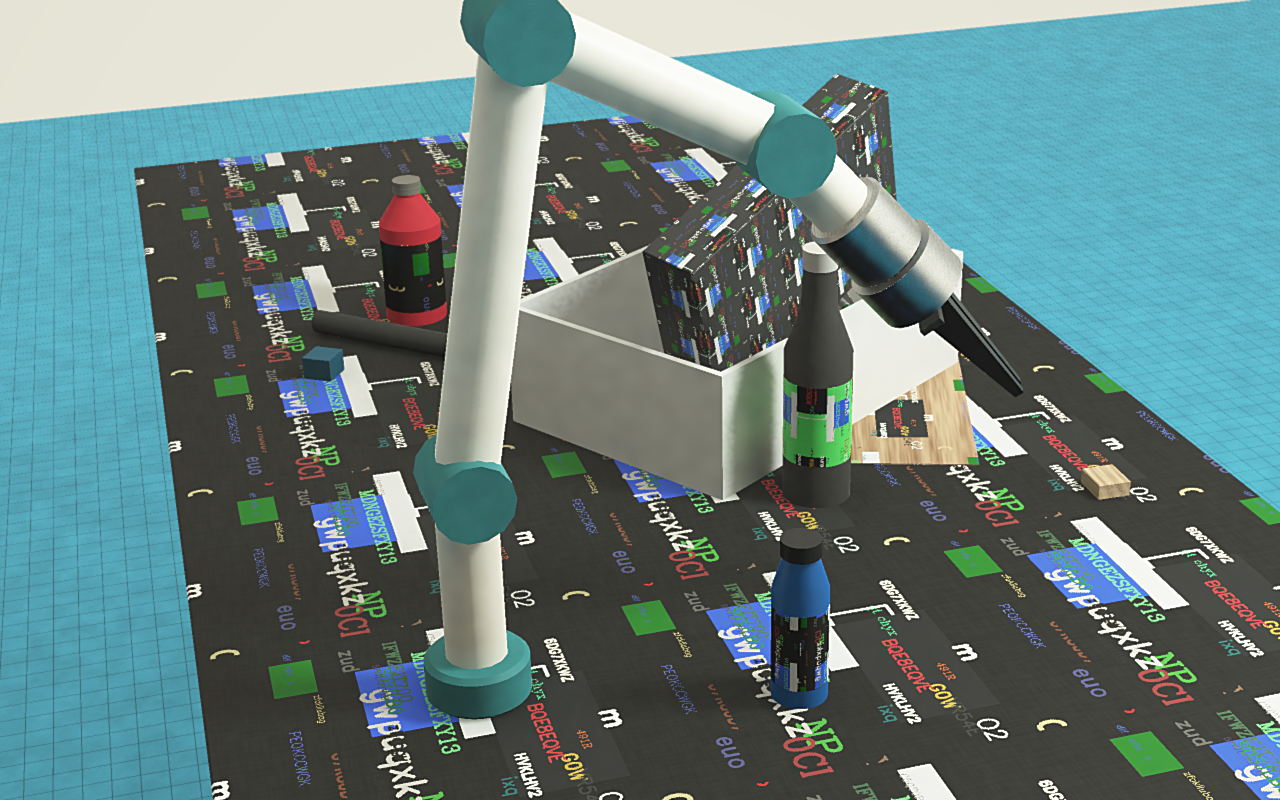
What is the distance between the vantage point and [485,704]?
1.335m

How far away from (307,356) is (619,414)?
383 millimetres

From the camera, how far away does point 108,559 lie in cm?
329.9

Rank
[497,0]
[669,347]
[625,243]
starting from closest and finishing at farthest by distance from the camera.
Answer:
[497,0] → [669,347] → [625,243]

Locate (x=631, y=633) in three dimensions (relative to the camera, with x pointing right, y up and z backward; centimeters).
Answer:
(-0.7, -18.2, -144.3)

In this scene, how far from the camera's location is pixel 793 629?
51.87 inches

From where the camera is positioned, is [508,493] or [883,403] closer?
[508,493]

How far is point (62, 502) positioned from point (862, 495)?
2.265 metres

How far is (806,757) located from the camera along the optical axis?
4.240 ft

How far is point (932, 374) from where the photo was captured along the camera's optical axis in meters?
1.858

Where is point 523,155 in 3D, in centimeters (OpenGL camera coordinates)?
(-7.5, 15.7, -119.4)

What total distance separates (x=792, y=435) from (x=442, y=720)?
42.7 centimetres

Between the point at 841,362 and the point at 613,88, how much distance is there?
1.456 feet

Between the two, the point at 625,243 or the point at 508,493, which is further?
the point at 625,243

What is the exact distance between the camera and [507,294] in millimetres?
1230

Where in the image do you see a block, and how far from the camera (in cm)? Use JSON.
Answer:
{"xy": [323, 363], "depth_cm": 188.0}

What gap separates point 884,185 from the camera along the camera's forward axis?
1769mm

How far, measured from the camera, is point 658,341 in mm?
1921
